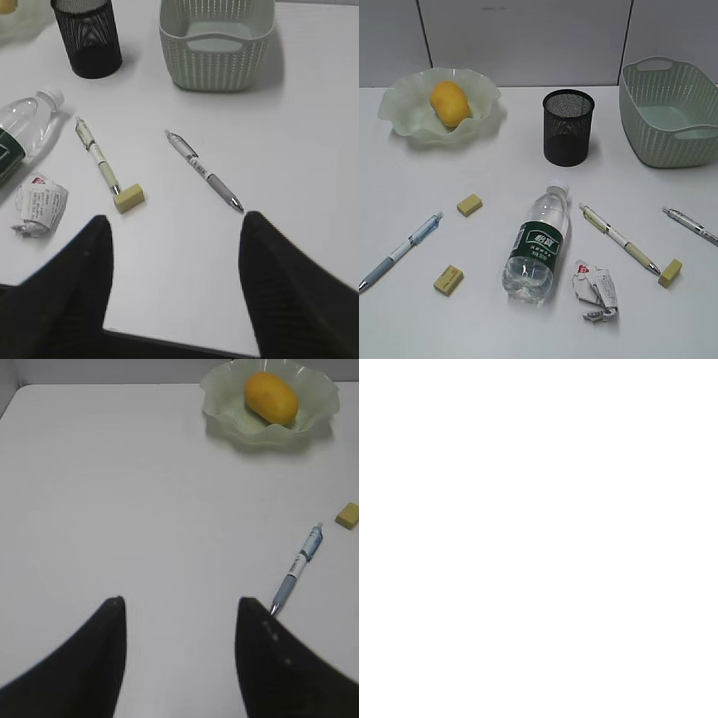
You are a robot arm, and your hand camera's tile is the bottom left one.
Question: Looking down from my wrist, is the blue pen at pixel <296, 570> off to my left?
A. Yes B. No
Answer: B

Question: How far forward along the approach axis does the blue pen at pixel <296, 570> sit relative to the gripper's fingertips?
A. 18 inches B. 10 inches C. 32 inches
Answer: B

